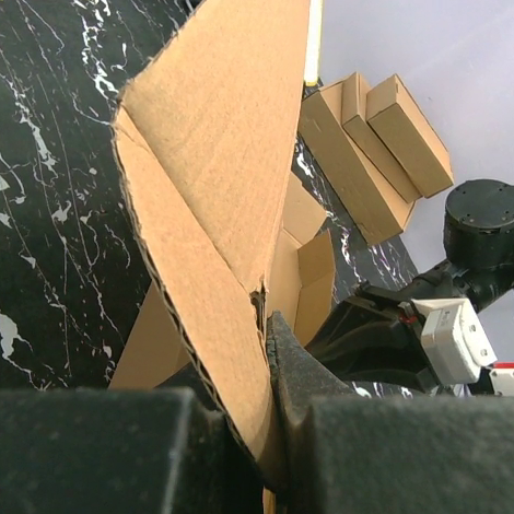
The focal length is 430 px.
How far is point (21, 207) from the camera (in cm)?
30.5
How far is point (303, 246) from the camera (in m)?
0.519
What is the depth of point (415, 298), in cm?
36.1
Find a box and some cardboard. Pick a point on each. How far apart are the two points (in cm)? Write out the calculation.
Box: at (377, 209), depth: about 68.9 cm
Cardboard: at (397, 119), depth: about 63.7 cm
Gap in the image plane: about 12.9 cm
Depth gap = 68.9 - 63.7 = 5.2 cm
Distance = sqrt(gap in the image plane^2 + depth gap^2) = sqrt(12.9^2 + 5.2^2) = 13.9 cm
